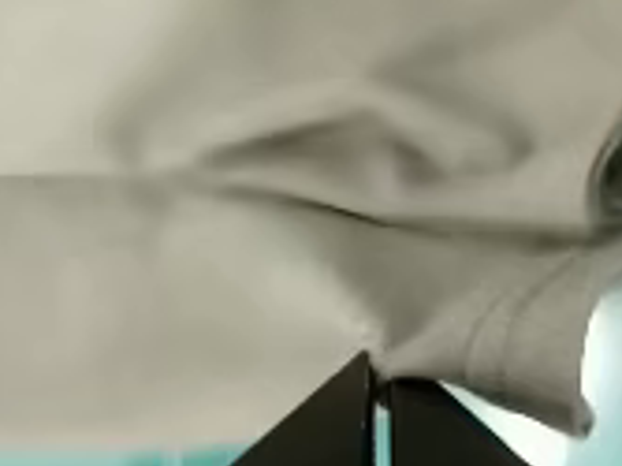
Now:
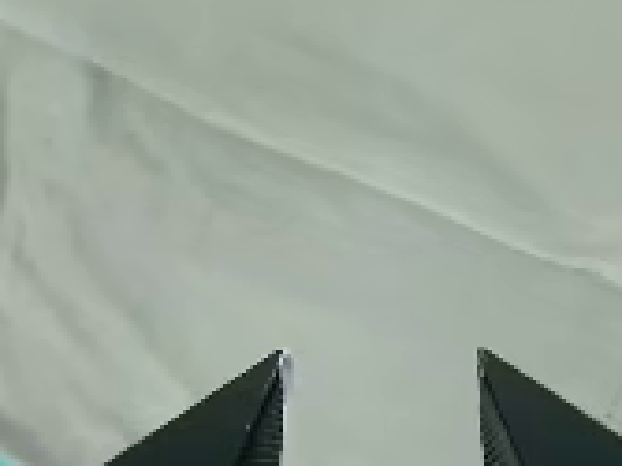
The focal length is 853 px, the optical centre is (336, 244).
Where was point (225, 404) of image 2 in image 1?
on the gripper
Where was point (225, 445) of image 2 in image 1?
on the gripper
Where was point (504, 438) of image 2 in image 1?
on the gripper
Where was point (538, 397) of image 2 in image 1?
on the gripper
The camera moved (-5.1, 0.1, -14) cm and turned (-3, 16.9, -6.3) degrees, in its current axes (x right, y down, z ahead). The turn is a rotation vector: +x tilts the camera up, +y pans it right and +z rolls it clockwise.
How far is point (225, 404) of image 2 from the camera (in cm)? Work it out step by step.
Match in image 1: it moves with the camera, so can't triangulate
Estimated depth ≈ 13.9 cm
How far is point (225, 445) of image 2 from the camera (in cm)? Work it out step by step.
Match in image 1: it moves with the camera, so can't triangulate
Estimated depth ≈ 12.5 cm
